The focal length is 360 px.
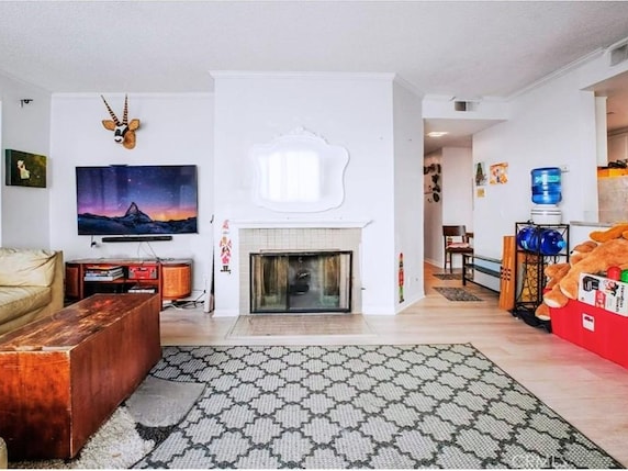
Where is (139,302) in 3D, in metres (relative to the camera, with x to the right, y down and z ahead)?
(-1.22, 0.47, 2.48)

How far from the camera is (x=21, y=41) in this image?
310 cm

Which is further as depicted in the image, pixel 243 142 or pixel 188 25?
pixel 243 142

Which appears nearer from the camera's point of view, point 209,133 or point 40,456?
point 40,456

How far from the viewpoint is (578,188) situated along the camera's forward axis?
3.90 m

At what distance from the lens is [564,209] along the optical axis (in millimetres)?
4087

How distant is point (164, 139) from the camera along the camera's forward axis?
4.51m

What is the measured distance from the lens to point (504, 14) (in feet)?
9.13

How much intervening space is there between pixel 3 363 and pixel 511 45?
4325 mm

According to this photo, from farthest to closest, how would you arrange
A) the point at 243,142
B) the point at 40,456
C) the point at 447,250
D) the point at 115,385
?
1. the point at 447,250
2. the point at 243,142
3. the point at 115,385
4. the point at 40,456

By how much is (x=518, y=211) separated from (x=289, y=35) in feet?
11.9

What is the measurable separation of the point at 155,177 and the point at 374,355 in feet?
11.1

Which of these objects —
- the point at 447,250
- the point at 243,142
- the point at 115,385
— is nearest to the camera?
the point at 115,385

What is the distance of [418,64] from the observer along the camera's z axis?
3.71 m

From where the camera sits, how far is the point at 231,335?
334 centimetres

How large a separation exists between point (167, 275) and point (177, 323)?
69 cm

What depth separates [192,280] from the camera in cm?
462

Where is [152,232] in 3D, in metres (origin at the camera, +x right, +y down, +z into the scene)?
(-2.05, -0.04, 4.47)

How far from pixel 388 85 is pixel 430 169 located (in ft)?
12.9

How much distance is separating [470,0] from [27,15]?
332 centimetres

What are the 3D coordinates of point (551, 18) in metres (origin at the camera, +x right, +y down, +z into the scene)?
(1.87, -1.71, 2.85)

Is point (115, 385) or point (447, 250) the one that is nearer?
point (115, 385)

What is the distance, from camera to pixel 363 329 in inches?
139
